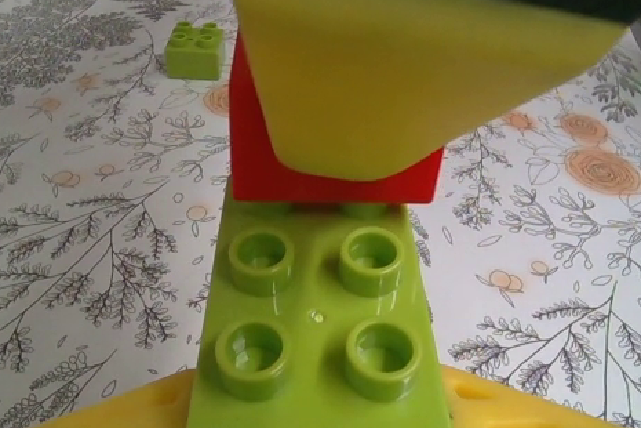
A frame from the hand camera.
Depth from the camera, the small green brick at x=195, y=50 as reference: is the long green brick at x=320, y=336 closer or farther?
Closer.
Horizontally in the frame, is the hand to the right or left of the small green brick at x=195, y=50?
Right.
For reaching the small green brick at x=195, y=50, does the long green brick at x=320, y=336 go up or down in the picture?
Up.
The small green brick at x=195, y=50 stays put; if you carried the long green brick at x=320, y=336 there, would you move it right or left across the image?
Left.
